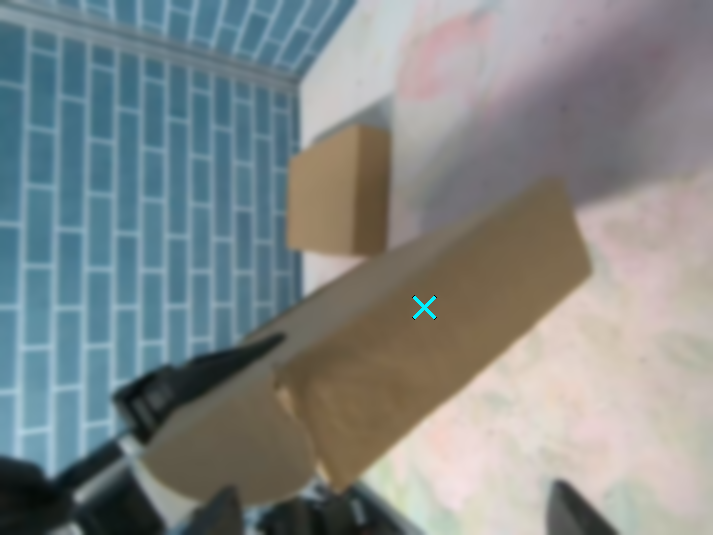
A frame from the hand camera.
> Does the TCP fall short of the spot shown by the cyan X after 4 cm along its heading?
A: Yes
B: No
A: Yes
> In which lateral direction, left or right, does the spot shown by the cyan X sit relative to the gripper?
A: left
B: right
B: right
